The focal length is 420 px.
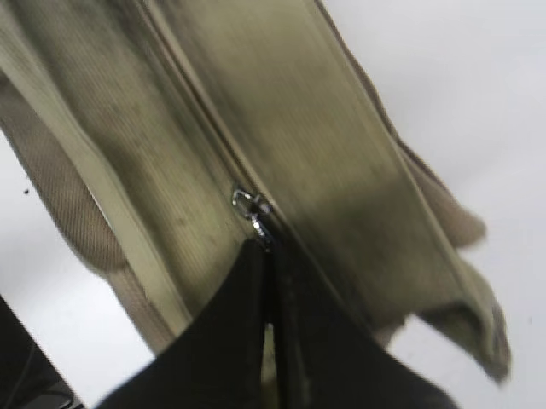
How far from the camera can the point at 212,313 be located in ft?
0.270

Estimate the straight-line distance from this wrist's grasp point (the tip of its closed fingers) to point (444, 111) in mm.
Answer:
242

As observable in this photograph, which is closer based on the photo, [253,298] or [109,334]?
[253,298]

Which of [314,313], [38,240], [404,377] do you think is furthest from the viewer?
[38,240]

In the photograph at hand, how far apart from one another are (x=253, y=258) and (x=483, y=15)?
0.297 m

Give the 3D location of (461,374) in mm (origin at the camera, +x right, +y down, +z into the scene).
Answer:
(140, 139, 316)

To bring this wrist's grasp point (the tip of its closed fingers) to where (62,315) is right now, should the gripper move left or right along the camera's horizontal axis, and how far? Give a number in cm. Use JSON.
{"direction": "left", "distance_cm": 15.0}

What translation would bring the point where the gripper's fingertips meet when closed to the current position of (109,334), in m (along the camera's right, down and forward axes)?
(-0.118, 0.079, 0.182)

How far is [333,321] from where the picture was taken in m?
0.079

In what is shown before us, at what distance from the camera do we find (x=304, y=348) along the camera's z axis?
7.0cm

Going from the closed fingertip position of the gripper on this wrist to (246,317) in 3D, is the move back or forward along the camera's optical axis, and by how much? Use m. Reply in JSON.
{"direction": "back", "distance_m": 0.040}

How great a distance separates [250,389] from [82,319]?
0.931 ft

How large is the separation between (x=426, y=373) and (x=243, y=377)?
0.980ft

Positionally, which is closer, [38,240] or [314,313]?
[314,313]

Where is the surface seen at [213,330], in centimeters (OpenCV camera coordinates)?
(-1.1, 2.6, 7.7)

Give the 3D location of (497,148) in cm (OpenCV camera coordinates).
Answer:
(16.5, -3.0, 31.3)

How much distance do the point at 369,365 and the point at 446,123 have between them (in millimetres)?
281

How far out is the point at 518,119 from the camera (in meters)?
0.313

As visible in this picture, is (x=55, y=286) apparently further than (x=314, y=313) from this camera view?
Yes

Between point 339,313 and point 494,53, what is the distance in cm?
30.2

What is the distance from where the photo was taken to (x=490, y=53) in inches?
12.26

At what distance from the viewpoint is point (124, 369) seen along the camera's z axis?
0.304 meters

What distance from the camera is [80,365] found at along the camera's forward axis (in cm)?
30.3

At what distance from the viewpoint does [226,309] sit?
0.083m

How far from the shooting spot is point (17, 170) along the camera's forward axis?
29.7cm

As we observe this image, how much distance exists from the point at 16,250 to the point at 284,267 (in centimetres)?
27.3

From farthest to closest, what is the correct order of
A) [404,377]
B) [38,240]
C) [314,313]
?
1. [38,240]
2. [314,313]
3. [404,377]
